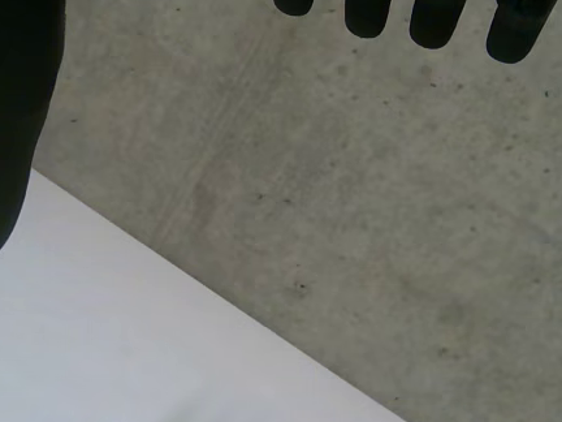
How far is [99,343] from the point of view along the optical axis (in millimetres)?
464

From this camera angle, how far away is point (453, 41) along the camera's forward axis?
2.093ft

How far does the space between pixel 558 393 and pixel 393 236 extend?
0.28 meters

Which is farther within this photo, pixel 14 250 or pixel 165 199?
pixel 165 199

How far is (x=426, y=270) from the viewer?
666mm

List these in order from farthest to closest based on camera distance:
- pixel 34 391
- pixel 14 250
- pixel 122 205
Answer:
pixel 122 205
pixel 14 250
pixel 34 391

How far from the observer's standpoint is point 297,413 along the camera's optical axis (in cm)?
54.4

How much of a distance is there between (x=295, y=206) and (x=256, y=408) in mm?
283

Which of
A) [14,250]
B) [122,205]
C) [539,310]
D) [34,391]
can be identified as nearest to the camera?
[34,391]

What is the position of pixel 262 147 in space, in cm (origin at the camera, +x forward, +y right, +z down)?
(70.5, -2.6, -8.6)

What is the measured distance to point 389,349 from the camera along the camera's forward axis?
2.242 feet

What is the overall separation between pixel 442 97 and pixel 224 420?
1.503ft

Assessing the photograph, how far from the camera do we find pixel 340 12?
669mm

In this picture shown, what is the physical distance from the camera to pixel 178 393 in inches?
18.14

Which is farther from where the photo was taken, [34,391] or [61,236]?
[61,236]

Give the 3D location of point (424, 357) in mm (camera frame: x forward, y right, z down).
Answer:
(674, 189, 193)

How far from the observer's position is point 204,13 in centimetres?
71.1

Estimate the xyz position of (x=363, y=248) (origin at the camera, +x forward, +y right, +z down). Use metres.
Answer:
(0.683, 0.109, 0.049)

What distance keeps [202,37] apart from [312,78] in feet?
0.55

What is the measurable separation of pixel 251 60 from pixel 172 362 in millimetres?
412

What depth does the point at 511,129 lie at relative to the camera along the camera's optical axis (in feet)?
2.07

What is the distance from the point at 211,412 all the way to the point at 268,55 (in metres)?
0.46

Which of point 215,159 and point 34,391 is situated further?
point 215,159
